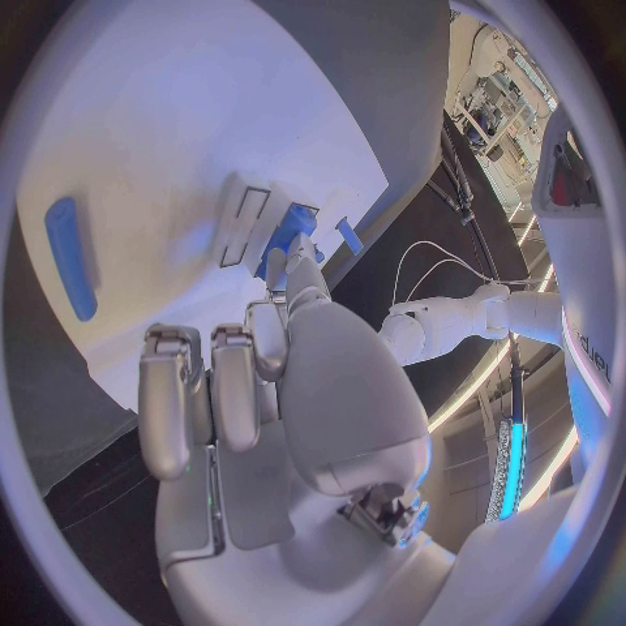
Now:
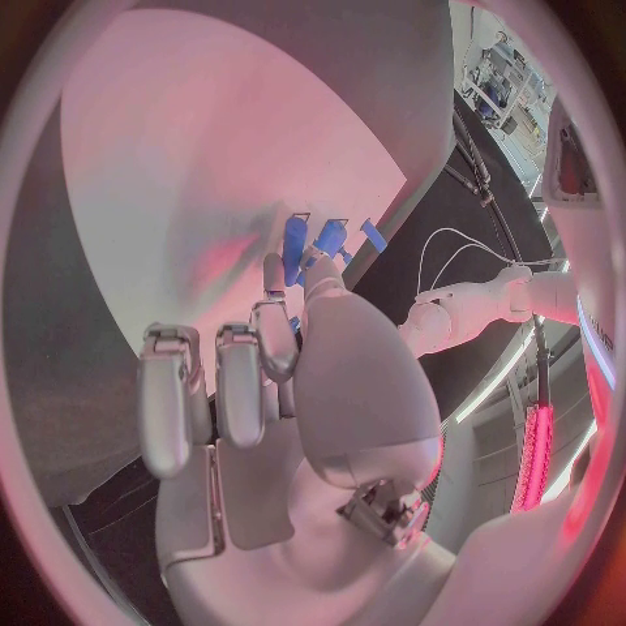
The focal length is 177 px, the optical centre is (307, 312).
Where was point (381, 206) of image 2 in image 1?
[360, 207]
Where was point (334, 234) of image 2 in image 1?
[302, 222]
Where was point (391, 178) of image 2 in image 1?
[374, 179]
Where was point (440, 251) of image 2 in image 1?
[417, 263]
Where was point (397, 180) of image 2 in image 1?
[379, 183]
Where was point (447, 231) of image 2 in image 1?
[427, 244]
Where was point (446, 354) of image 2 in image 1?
[418, 366]
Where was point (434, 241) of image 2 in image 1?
[413, 253]
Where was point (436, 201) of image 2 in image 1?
[417, 214]
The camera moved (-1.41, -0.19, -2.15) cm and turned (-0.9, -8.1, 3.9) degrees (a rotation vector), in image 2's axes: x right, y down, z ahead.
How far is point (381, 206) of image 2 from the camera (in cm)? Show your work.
In image 1: (360, 207)
Lens distortion: too large to triangulate
Estimated depth ≈ 26.1 cm
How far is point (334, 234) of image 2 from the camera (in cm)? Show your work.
In image 1: (302, 222)
Lens distortion: too large to triangulate
Estimated depth ≈ 14.0 cm
